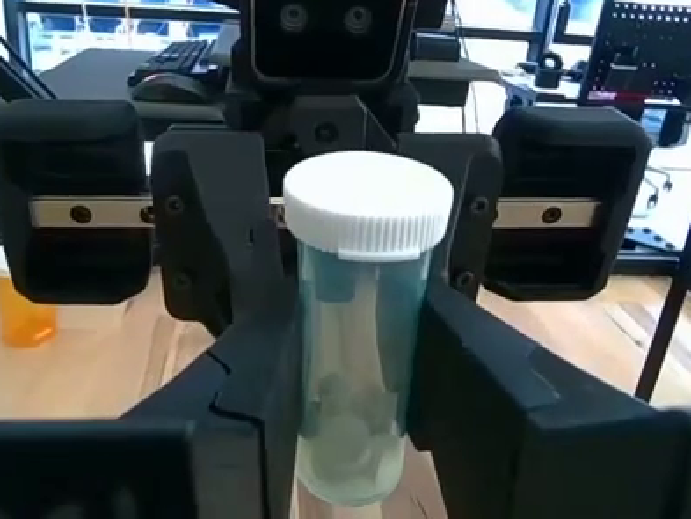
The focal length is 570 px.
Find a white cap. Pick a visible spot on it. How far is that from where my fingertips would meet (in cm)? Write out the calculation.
Where the fingertips would meet: pixel (359, 300), depth: about 10.9 cm
White cap: pixel (370, 199), depth: about 8.9 cm
Forward = object depth - fingertip depth = 8.9 - 10.9 = -2.0 cm
Right of the fingertips: about 0.0 cm
Down from the fingertips: about -1.9 cm
Total distance = sqrt(forward^2 + right^2 + down^2) = sqrt((-2.0)^2 + 0.0^2 + (-1.9)^2) = 2.8 cm
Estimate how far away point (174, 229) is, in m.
0.152
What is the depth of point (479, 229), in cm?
14.0
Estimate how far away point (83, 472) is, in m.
0.036
